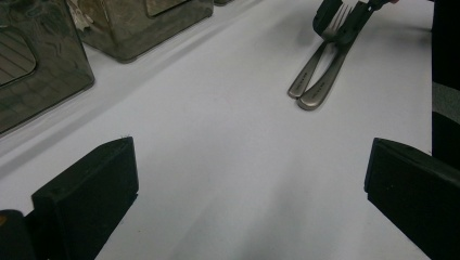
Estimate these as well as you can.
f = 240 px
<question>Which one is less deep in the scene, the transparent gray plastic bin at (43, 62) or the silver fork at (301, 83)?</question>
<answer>the transparent gray plastic bin</answer>
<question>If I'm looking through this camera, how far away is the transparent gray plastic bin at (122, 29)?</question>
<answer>about 19.9 cm</answer>
